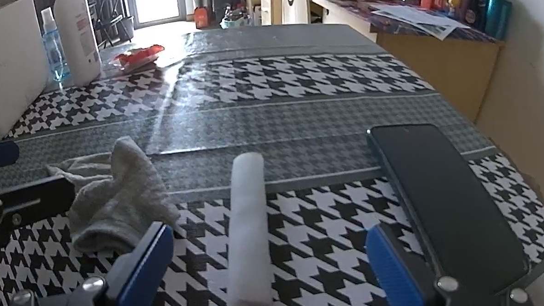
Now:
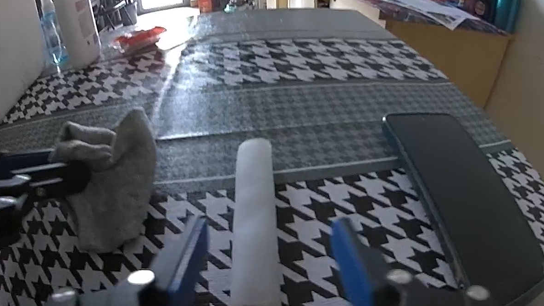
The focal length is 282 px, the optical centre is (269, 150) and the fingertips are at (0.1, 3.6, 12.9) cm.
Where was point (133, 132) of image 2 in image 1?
[126, 154]
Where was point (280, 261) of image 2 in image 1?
[272, 262]
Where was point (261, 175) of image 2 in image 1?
[253, 186]
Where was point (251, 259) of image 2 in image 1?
[245, 261]
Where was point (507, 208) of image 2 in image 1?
[488, 211]
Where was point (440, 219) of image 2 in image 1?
[419, 223]
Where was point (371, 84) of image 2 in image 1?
[359, 98]
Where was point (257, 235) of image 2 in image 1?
[250, 239]
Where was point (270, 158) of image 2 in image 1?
[262, 170]
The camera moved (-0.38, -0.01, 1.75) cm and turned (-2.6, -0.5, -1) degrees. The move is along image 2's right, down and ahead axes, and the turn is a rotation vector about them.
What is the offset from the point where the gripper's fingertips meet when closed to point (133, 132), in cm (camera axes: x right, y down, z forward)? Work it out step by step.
In image 1: (126, 154)
Lens distortion: too large to triangulate
Depth by eye ~ 15.3 cm
Right of the camera ~ -8.0 cm
Down from the camera ~ -1.1 cm
Offset = (right, down, depth) - fingertips = (-8.0, -1.1, 15.3) - (0.1, 3.6, 12.9) = (-8.1, -4.7, 2.4) cm
If I closed now, would that point be between the fingertips? no
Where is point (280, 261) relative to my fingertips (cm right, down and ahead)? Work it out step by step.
In image 1: (272, 262)
Lens distortion: small
Corrected for the turn = (272, 262) rotated by (2.6, 0.5, 1) degrees = (273, 248)
Parallax in y = 248 - 261 = -13 px
Pixels from centre = 248 - 150 = 98 px
Depth = (focal length * move down - pixels from centre * move ahead) / parallax = (282 * (-0.01) - 98 * 1.75) / (-13) = (-2.82 - 171.5) / (-13) = -174.32 / (-13) = 13.4 cm
Right of the camera ~ 0.6 cm
Down from the camera ~ 5.6 cm
Offset = (right, down, depth) - fingertips = (0.6, 5.6, 13.4) - (0.1, 3.6, 12.9) = (0.5, 2.0, 0.5) cm
If I closed now, would that point be between the fingertips? no
